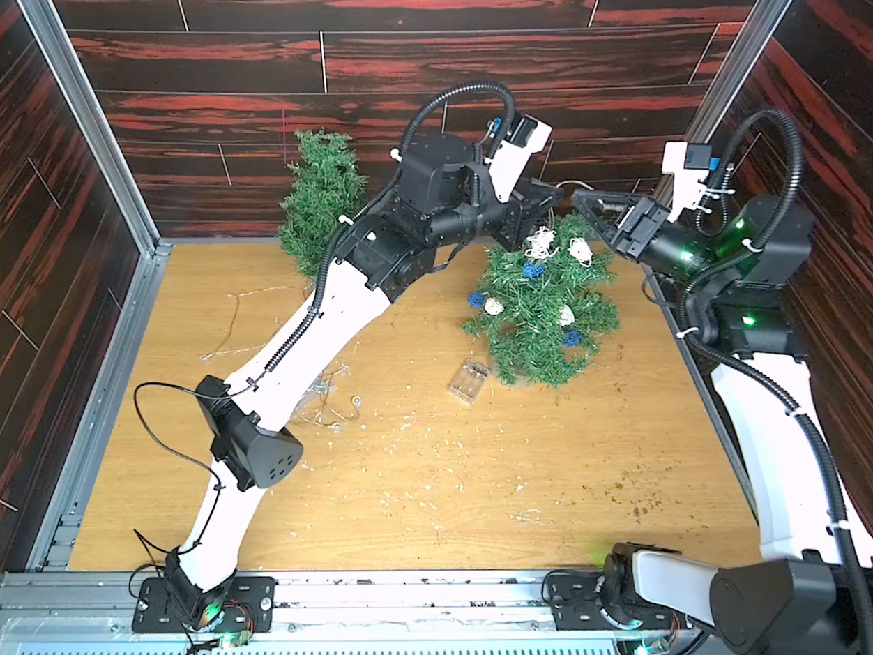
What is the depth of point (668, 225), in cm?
57.4
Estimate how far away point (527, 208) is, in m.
0.551
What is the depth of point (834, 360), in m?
0.732
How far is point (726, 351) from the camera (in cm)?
49.3
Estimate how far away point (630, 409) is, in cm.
95.6
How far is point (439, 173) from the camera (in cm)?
48.9
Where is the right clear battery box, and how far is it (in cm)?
(470, 377), 98.4 cm
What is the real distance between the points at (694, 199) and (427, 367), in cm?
56.1
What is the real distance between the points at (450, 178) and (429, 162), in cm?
2.8
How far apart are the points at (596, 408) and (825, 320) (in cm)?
36.5
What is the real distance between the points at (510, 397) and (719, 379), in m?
0.481
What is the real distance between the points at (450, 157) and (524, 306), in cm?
35.1
